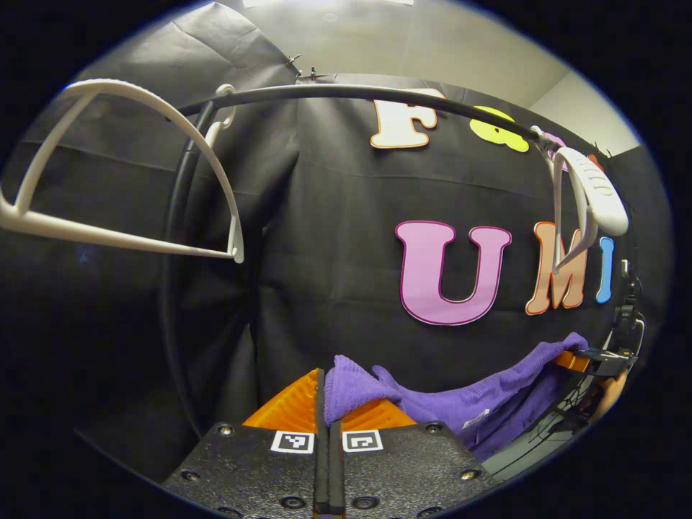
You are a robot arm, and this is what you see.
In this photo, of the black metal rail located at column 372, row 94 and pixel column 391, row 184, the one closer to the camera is the black metal rail located at column 372, row 94.
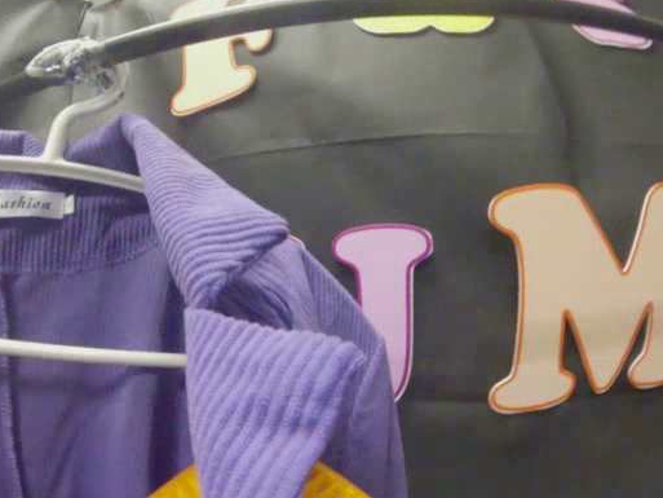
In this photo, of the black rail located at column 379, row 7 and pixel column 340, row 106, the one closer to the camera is the black rail located at column 379, row 7.
